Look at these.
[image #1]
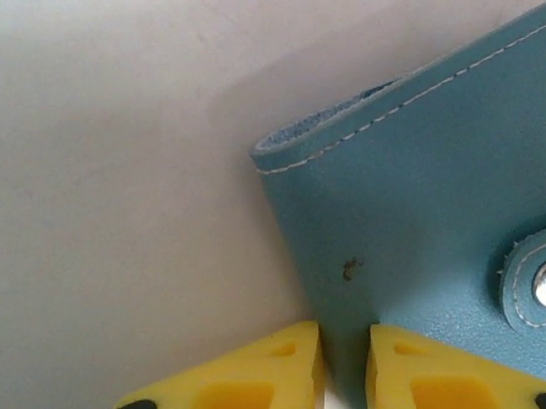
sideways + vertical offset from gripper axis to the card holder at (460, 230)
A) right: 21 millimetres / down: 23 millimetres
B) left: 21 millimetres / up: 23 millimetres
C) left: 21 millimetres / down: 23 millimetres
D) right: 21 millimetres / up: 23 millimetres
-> D
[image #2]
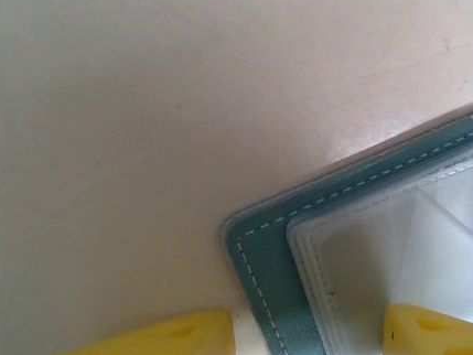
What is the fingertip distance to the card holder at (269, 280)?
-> 14 millimetres
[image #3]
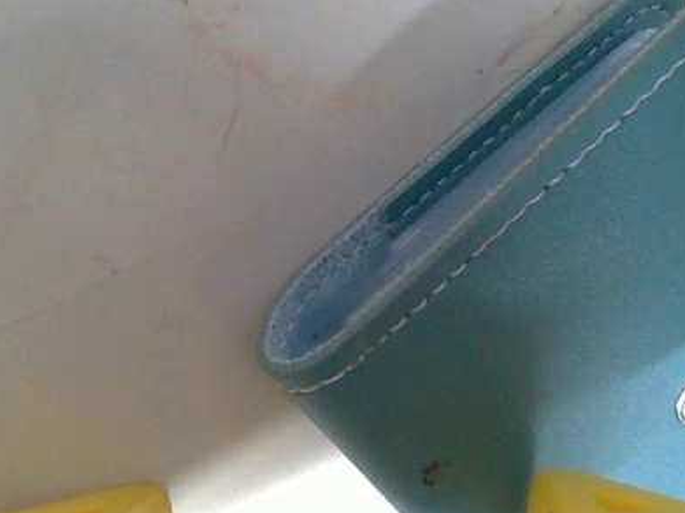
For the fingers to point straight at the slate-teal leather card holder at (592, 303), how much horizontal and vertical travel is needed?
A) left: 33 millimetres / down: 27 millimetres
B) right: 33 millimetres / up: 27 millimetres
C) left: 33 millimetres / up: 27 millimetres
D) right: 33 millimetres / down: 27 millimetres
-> B
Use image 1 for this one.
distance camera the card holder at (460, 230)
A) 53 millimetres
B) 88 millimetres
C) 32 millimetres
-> B
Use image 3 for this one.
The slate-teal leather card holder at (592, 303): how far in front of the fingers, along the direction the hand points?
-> 9 millimetres
